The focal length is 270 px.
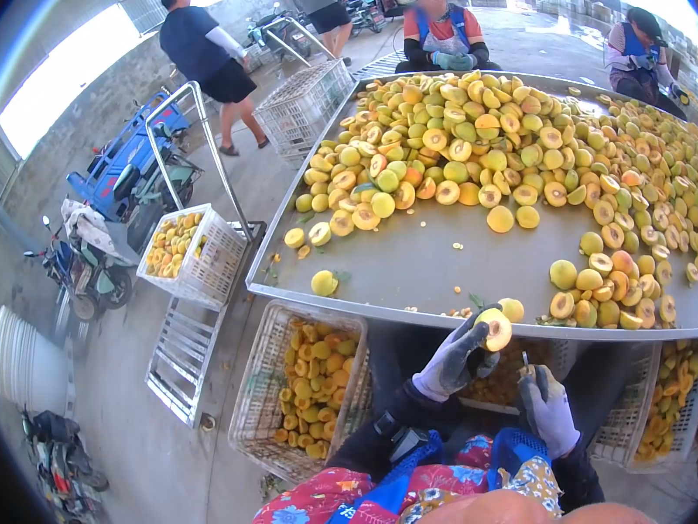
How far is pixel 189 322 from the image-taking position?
117.5cm

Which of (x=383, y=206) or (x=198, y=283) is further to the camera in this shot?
(x=198, y=283)

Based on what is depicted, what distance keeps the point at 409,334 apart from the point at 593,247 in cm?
46.8

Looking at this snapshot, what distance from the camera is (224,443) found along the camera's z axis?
92.1 cm

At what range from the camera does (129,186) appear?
5.031 ft

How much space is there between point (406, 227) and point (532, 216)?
1.014 feet

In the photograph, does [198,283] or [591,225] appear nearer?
[591,225]

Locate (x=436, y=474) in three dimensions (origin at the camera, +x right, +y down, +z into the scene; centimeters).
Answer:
(10.2, 26.5, 24.1)

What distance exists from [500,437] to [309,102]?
4.232 ft

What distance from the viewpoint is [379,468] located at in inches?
11.96

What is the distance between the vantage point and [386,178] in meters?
0.647

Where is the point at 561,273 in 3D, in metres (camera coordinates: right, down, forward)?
(0.426, 0.025, 0.415)

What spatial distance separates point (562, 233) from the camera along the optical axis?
48.1 cm

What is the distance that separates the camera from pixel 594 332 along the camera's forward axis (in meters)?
0.315

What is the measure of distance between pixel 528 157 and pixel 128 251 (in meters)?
2.687

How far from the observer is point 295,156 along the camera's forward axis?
1.281 metres

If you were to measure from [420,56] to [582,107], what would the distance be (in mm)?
820

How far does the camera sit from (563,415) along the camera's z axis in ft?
0.732

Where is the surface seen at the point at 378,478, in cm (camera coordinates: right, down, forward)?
(3.4, 31.1, 29.0)

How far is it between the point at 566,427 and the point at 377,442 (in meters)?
0.280

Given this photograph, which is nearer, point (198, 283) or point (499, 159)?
point (499, 159)
